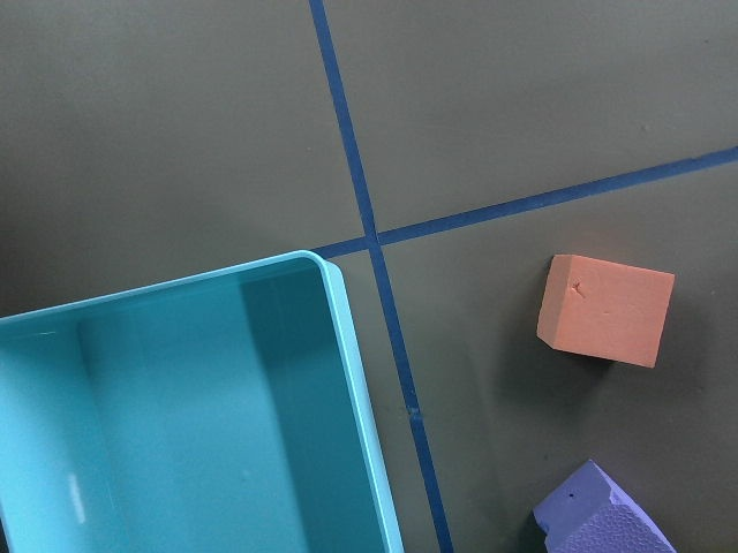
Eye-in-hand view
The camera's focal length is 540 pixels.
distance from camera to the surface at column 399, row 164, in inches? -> 15.7
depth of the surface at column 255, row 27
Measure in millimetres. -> 402
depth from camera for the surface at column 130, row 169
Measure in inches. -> 16.5
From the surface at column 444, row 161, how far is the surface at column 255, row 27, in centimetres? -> 17.5
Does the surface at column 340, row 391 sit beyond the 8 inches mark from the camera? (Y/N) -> Y
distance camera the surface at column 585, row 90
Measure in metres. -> 0.382
